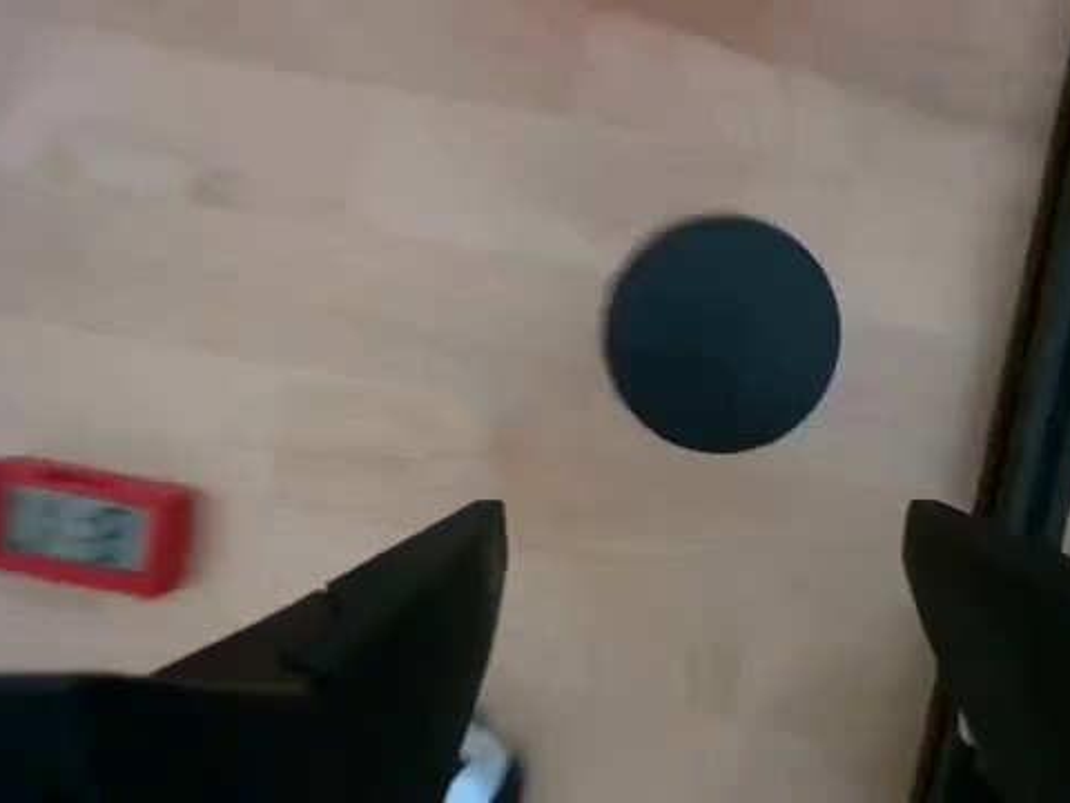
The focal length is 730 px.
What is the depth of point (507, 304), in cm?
23.2
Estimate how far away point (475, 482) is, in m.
0.24
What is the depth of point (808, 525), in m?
0.23
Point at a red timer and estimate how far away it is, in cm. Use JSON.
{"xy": [79, 525], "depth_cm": 22.6}
